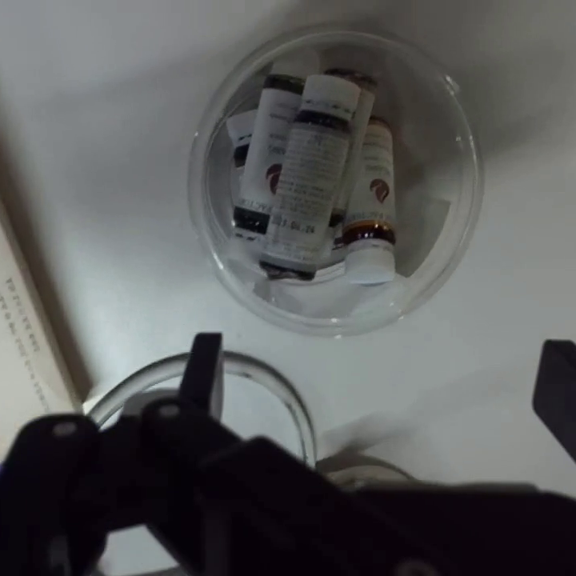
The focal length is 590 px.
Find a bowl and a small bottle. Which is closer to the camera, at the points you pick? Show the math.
Bowl: at (329, 306), depth ≈ 27.2 cm
Small bottle: at (318, 137), depth ≈ 22.8 cm
Compare the depths: 22.8 < 27.2
Closer: small bottle
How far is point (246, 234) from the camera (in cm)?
25.2
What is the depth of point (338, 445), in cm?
32.9
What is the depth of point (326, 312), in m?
0.273
